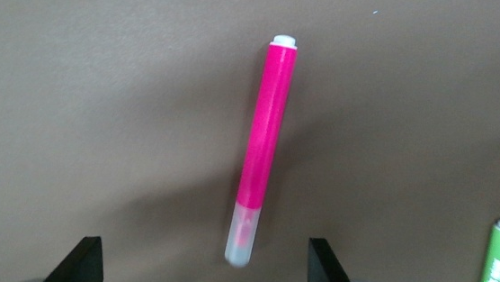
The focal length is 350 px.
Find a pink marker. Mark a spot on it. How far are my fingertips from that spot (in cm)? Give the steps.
Where the fingertips would meet: pixel (206, 245), depth ≈ 16.4 cm
Pink marker: pixel (282, 50), depth ≈ 17.3 cm
Forward = object depth − fingertip depth = 17.3 − 16.4 = 0.9 cm
Right of the fingertips ≈ 3.7 cm
Down from the fingertips ≈ -9.3 cm
Total distance = √(forward² + right² + down²) = √(0.9² + 3.7² + (-9.3)²) = 10.0 cm
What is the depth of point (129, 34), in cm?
17.9
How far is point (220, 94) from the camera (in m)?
0.188
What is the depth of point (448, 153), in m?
0.203
